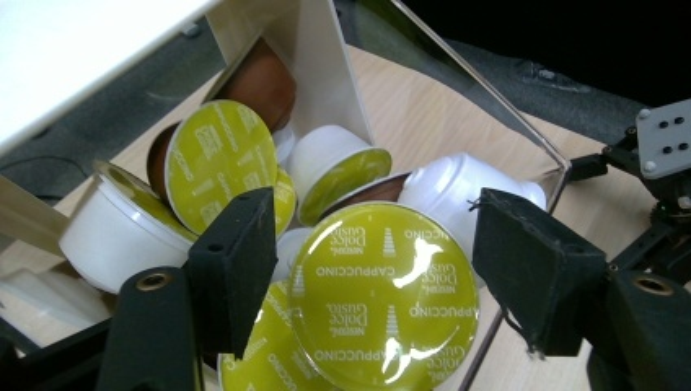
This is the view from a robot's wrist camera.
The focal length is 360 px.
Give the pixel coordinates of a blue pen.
I'd need a view that shows the blue pen, and this one doesn't.
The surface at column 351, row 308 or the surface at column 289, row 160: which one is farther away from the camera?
The surface at column 289, row 160.
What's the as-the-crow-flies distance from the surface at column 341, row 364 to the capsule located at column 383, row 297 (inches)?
0.8 inches.
